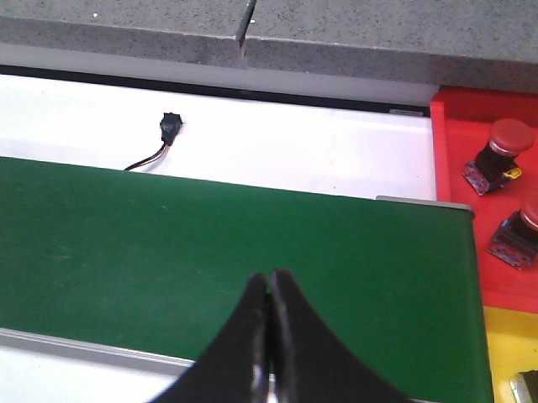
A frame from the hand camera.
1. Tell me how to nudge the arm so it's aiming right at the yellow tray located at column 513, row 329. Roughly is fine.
20 centimeters right and 15 centimeters down
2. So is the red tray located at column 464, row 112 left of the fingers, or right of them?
Right
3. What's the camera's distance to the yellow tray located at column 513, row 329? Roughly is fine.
34 centimeters
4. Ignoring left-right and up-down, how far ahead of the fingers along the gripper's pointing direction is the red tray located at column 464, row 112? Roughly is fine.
38 centimeters
